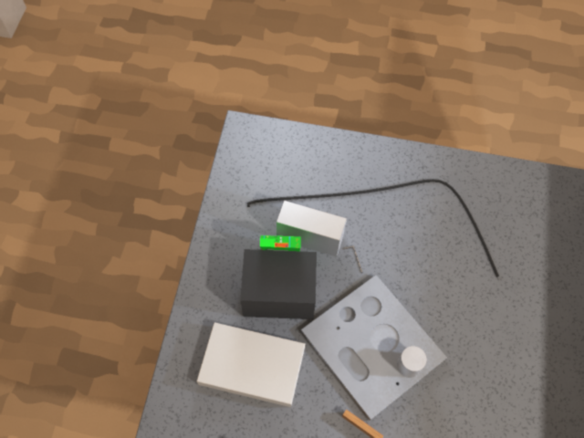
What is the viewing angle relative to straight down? 26°
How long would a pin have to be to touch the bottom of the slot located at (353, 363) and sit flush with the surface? 0.5 cm
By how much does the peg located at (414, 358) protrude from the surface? 4.8 cm
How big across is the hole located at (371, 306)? 3.7 cm
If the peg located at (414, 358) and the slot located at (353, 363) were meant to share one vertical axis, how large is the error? 9.2 cm
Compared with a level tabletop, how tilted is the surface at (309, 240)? 90°
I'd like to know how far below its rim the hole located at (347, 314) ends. 1.0 cm
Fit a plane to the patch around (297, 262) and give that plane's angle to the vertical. 90°
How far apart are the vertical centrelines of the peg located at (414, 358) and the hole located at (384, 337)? 6.0 cm
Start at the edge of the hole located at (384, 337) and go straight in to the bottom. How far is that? 0.4 cm
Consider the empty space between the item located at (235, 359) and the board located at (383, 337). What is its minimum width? 1.2 cm
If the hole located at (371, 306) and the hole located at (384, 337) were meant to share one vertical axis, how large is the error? 5.9 cm
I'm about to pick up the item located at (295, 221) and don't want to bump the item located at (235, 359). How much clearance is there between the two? 17.7 cm
